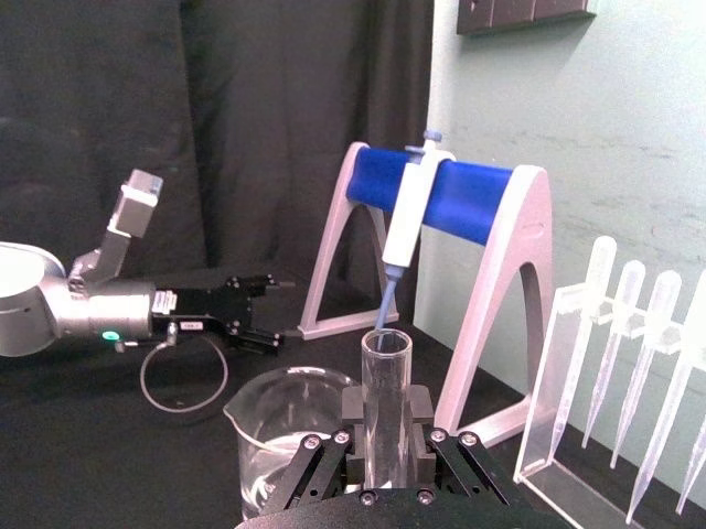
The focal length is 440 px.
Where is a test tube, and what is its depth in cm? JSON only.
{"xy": [386, 346], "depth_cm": 14.7}
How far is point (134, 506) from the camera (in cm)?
35.0
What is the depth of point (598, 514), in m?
0.36
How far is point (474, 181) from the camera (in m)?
0.40
